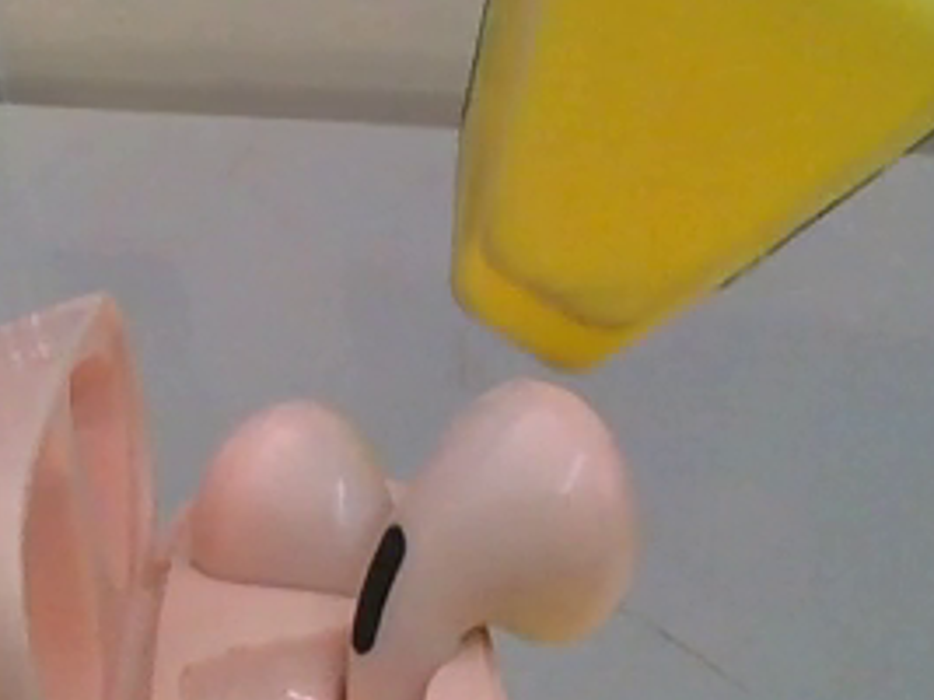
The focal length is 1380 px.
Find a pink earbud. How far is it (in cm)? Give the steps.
Pixel: (515, 526)
Edges: (359, 613), (621, 466)
Apparent size = sqrt((621 - 359)^2 + (613 - 466)^2) = 300 px
True size ≈ 1.7 cm
Depth = focal length * true size / apparent size = 1380 * 1.7 / 300 = 7.8 cm
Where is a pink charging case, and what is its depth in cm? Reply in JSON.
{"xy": [19, 659], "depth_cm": 6.2}
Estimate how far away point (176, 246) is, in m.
0.579
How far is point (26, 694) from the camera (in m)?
0.062
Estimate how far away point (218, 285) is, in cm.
54.4
